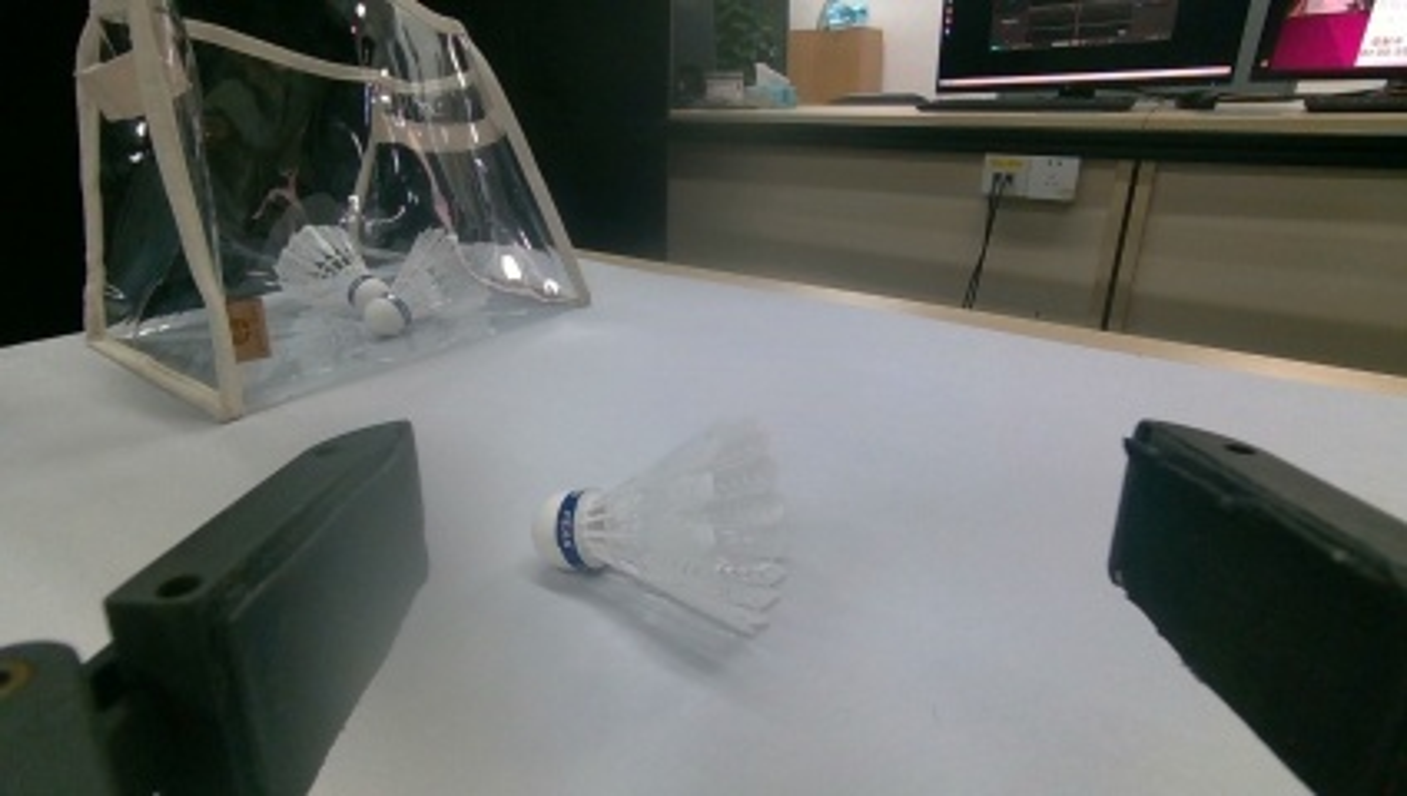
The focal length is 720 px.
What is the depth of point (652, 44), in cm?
129.8
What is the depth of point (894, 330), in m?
0.456
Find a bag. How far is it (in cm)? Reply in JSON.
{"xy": [323, 233], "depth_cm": 40.3}
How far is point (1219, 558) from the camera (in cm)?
7.2
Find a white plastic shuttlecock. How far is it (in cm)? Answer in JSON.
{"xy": [433, 266], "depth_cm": 45.0}
